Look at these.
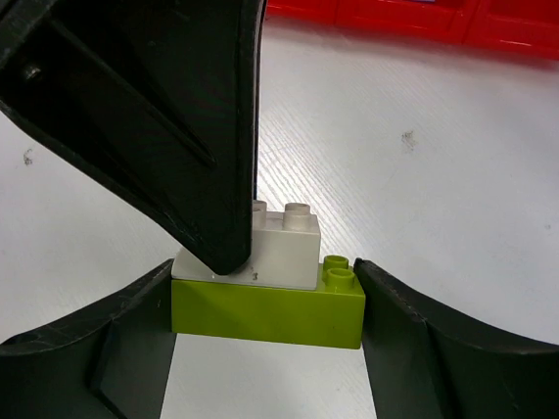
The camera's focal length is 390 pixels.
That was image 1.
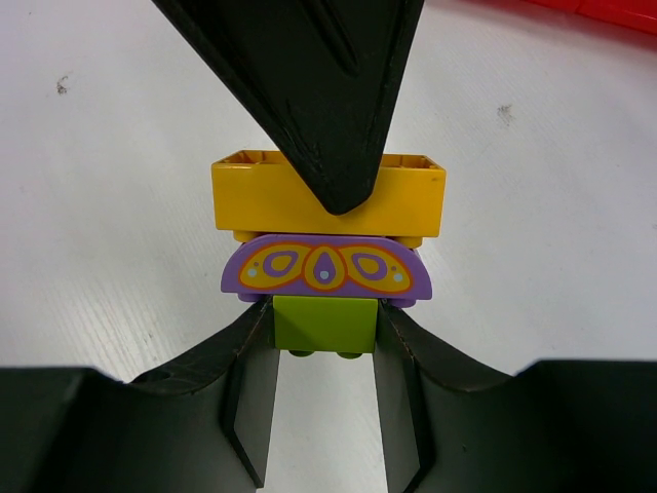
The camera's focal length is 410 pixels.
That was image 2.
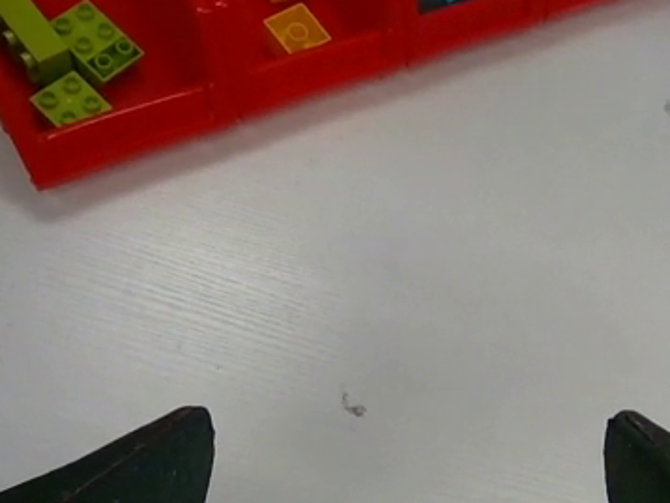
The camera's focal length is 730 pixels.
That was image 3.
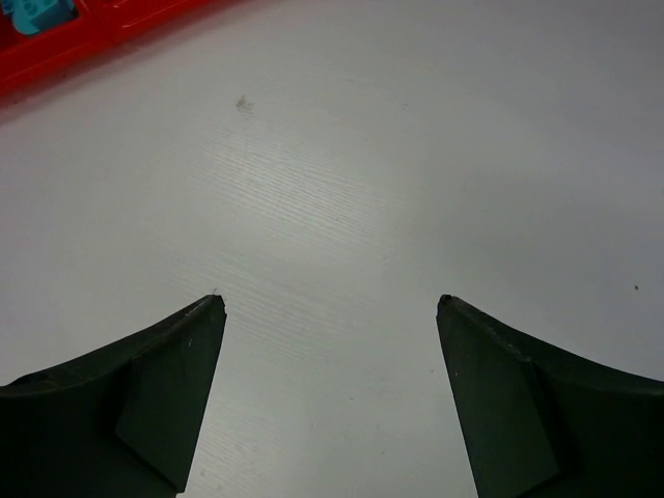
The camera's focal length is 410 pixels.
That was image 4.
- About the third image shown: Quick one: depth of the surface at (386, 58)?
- 48.8 centimeters
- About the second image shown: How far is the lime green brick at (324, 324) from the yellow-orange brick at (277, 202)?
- 4.0 centimeters
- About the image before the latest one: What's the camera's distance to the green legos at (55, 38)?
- 44.7 centimeters
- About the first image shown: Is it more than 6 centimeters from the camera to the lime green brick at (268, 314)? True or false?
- true
